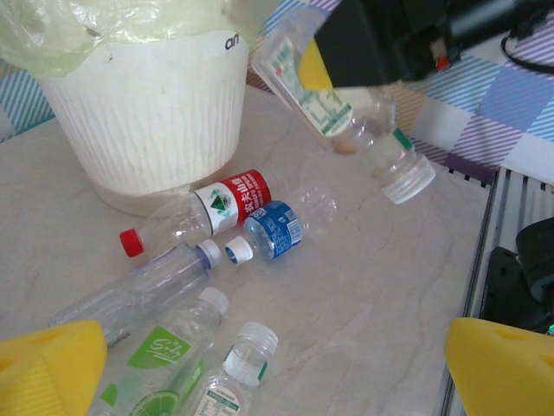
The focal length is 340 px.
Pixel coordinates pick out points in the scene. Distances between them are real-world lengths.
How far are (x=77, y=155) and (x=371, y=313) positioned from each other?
0.411 m

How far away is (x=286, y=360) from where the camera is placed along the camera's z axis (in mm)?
364

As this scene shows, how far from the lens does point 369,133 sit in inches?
10.04

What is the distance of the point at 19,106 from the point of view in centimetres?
55.4

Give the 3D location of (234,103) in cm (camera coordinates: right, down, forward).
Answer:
(-4.6, -12.7, 40.9)

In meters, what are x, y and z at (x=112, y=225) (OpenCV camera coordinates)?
(-0.214, 0.022, 0.456)

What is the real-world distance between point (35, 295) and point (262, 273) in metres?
0.263

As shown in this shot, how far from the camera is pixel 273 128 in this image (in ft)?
2.079

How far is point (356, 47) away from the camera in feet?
0.669

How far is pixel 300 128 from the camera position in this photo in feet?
2.107

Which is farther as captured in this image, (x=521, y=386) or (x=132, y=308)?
(x=132, y=308)

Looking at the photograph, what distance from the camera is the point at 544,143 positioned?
0.573 metres

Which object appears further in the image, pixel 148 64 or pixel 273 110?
pixel 273 110

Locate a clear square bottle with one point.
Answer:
(346, 113)

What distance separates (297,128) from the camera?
64.1 centimetres

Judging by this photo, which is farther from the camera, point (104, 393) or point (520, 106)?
point (520, 106)

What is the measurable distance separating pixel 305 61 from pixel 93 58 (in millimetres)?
185

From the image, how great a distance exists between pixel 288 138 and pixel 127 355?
0.430 metres
